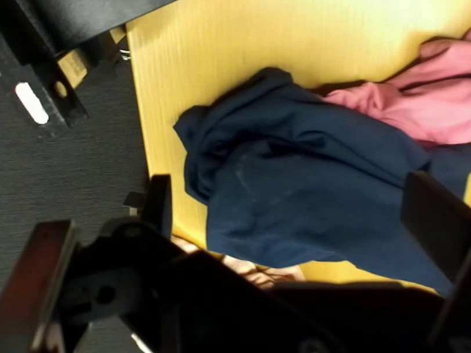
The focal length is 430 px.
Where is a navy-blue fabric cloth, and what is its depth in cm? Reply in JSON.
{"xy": [299, 166], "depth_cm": 33.7}
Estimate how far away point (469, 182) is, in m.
0.427
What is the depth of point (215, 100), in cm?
40.7
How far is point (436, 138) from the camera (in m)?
0.382
